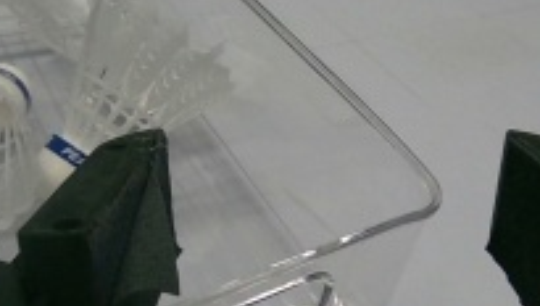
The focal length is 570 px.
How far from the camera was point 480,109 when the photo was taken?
0.326 meters

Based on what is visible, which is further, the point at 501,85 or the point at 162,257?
the point at 501,85

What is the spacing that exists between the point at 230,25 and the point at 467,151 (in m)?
0.139

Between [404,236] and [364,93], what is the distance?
0.616ft

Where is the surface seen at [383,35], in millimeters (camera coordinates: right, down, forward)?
(74, -76, 378)

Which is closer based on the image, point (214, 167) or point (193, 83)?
point (193, 83)

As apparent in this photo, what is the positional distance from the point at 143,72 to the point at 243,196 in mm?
70

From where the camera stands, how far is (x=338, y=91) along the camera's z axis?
0.184 metres

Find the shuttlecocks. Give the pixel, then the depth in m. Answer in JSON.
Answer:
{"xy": [3, 98], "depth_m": 0.237}

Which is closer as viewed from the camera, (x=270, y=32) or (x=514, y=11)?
(x=270, y=32)

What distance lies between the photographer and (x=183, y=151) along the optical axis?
26.7 centimetres

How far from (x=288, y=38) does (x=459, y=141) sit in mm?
142

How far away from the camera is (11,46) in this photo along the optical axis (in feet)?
1.030

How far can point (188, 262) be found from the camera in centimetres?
21.8

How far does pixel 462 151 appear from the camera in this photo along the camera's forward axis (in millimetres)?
294

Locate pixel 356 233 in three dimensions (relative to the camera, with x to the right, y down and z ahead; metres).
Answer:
(0.021, 0.019, 0.135)

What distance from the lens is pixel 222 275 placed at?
21.5 centimetres

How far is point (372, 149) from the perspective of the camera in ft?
0.562
